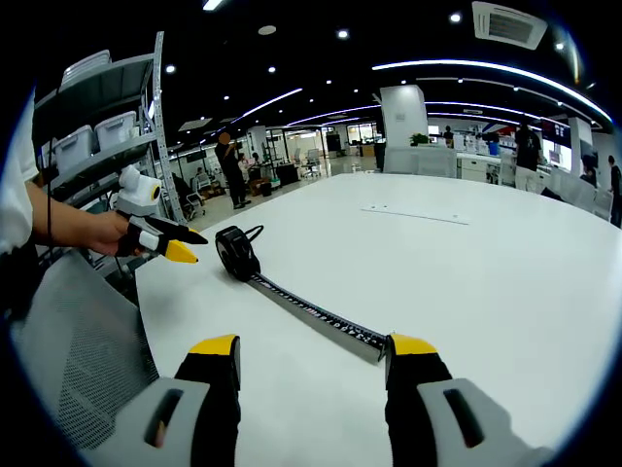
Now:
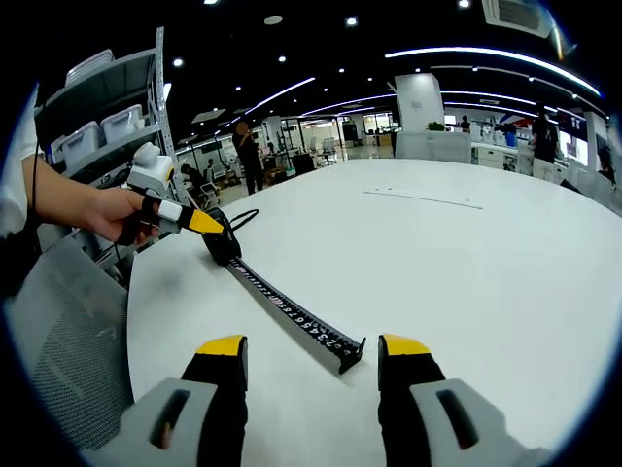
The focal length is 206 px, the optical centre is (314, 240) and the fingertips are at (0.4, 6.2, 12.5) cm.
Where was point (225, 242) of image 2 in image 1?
[246, 260]
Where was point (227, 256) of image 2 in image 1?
[248, 273]
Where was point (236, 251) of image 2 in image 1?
[256, 267]
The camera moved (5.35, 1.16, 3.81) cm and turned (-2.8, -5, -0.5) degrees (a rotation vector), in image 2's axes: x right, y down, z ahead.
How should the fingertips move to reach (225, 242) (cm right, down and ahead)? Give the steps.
In image 1: (246, 260)
Lens distortion: too large to triangulate
Estimated depth ≈ 29.8 cm
Right of the camera ≈ -13.7 cm
Down from the camera ≈ 0.4 cm
Offset = (right, down, depth) - fingertips = (-13.7, 0.4, 29.8) - (0.4, 6.2, 12.5) = (-14.1, -5.8, 17.3) cm
Between the fingers? no
